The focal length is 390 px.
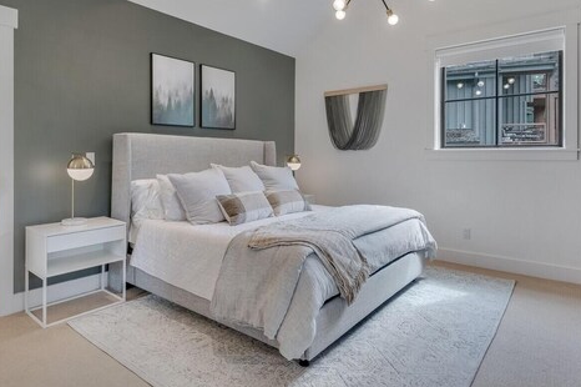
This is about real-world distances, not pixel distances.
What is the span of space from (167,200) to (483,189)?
3.36 m

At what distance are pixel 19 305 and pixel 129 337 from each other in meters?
1.10

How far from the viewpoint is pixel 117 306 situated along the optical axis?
10.3 ft

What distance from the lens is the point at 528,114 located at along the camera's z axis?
4246 millimetres

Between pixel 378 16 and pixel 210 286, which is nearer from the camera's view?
pixel 210 286

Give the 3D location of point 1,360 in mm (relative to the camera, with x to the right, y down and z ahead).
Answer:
(-1741, 1000, 2268)

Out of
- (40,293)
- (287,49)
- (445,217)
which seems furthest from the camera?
(287,49)

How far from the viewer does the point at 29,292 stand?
3013 millimetres

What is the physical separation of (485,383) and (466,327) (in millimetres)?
710

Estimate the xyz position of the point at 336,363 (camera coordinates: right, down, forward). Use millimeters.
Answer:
(266, 1014, 2384)

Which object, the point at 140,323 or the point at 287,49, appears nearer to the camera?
the point at 140,323

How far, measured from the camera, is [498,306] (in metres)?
3.33

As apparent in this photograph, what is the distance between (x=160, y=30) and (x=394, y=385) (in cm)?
374

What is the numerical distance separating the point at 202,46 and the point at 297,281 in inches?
128

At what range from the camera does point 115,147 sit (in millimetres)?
3472

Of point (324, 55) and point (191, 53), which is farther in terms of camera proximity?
point (324, 55)

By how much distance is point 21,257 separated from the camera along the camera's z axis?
2966 mm

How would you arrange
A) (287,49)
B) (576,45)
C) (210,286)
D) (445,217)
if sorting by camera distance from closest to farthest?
(210,286) < (576,45) < (445,217) < (287,49)

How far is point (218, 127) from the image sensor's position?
15.2ft

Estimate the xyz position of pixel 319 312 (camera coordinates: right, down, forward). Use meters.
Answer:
(0.16, 0.69, 2.29)

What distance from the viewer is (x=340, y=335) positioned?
260 cm

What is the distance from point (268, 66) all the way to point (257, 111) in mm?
682

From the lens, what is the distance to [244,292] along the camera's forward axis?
2.37m
